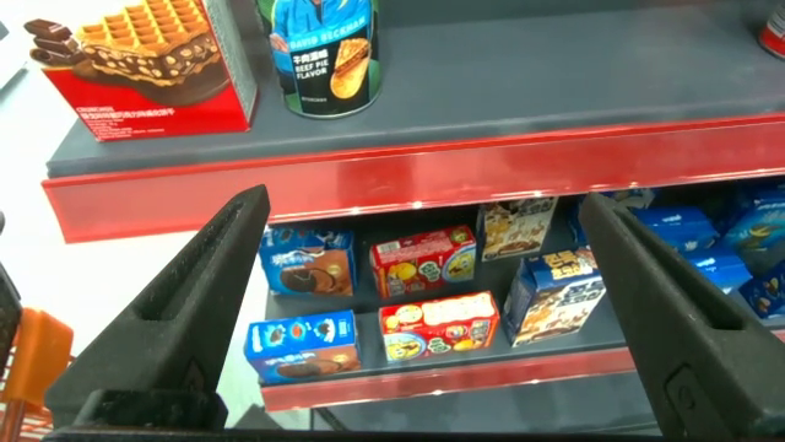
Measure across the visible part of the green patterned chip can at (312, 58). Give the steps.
Physical size: about 5.9 cm
Edges: (275, 60), (376, 56)
Size in pixels = sqrt((376 - 275)^2 + (60 - 56)^2) = 101 px
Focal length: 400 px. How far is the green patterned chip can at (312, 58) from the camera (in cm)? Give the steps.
Distance = focal length * physical size / size in pixels = 400 * 5.9 / 101 = 23.4 cm
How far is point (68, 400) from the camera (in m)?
0.063
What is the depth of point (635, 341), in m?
0.098
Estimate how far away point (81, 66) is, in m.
0.209
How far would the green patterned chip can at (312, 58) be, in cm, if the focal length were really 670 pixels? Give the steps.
Distance = focal length * physical size / size in pixels = 670 * 5.9 / 101 = 39.1 cm
